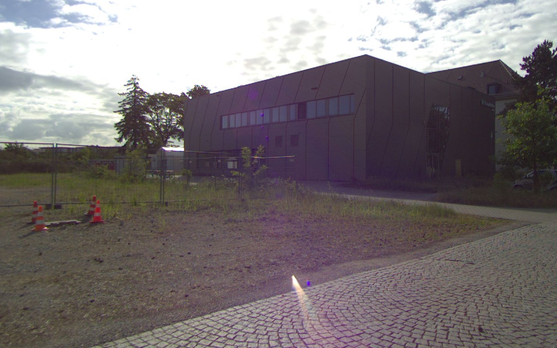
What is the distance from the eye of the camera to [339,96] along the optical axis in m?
35.7

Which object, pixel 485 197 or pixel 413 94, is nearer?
pixel 485 197

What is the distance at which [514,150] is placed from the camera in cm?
2057

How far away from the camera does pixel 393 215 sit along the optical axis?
37.6 ft

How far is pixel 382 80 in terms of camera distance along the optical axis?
107ft

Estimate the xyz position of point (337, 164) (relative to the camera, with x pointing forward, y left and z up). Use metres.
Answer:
(33.34, -5.03, 0.75)

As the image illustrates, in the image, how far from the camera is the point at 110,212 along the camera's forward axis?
10181mm

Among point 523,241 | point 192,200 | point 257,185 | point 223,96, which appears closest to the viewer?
point 523,241

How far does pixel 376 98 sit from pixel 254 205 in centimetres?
2194

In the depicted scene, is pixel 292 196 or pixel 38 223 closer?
pixel 38 223

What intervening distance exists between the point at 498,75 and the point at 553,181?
48410 mm

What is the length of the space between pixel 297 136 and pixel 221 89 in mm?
13930

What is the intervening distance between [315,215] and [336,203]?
2.11 meters

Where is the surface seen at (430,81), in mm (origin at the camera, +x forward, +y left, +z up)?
(38446, -14938, 8779)

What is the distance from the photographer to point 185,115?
5278 centimetres

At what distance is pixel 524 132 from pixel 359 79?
13.9 meters

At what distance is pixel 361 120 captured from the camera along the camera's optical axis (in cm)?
3152

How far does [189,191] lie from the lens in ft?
56.7

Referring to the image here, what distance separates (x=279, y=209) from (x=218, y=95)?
118ft

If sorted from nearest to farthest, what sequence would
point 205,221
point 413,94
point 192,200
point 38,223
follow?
point 38,223 < point 205,221 < point 192,200 < point 413,94

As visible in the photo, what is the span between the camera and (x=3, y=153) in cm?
6166

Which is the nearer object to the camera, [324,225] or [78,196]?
[324,225]

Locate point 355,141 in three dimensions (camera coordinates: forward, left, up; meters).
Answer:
(32.04, -6.33, 2.57)
